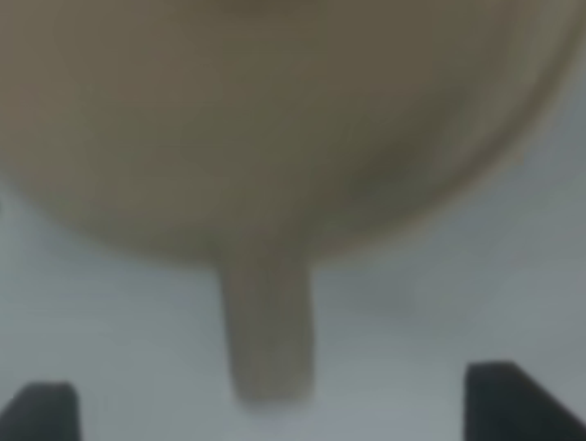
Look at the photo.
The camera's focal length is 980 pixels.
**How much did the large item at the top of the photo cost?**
Can't tell from the photo.

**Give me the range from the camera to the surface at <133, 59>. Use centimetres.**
Roughly 15.3 centimetres from the viewpoint.

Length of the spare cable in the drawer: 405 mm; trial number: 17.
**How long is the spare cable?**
405 mm

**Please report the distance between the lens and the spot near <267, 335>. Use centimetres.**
That's 17.1 centimetres.

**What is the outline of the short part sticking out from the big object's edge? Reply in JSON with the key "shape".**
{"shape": "rectangular"}

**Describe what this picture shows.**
A blurry close-up shows a large brownish round object with a short straight piece jutting from its edge, over a pale grey surface, with two dark gripper tips at the bottom corners.

